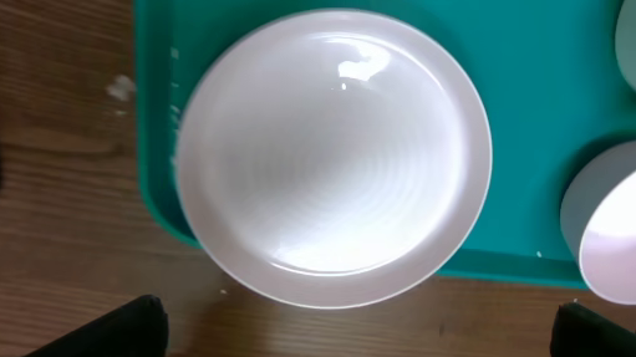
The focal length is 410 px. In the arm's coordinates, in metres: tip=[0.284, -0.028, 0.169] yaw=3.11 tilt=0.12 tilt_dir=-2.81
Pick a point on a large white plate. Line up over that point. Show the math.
Large white plate: pixel (334, 154)
Going straight down, the gripper lands at: (330, 121)
Error right in the picture: about 0.002 m
Error up in the picture: about -0.023 m
Picture right, in the arm's axes = (cos(yaw), sin(yaw)) = (cos(3.11), sin(3.11)) = (-1.000, 0.032)
Picture up, in the arm's axes = (-sin(yaw), cos(yaw)) = (-0.032, -1.000)
Move = error right * picture right + error up * picture up = 0.002 * (-1.000, 0.032) + (-0.023) * (-0.032, -1.000) = (-0.001, 0.023) m
New position = tip + move = (0.284, -0.028) + (-0.001, 0.023) = (0.283, -0.005) m
Distance to move = sqrt((-0.001)^2 + 0.023^2) = 0.023 m
Already lined up (within 0.02 m)? 0.023 >= 0.02, so no
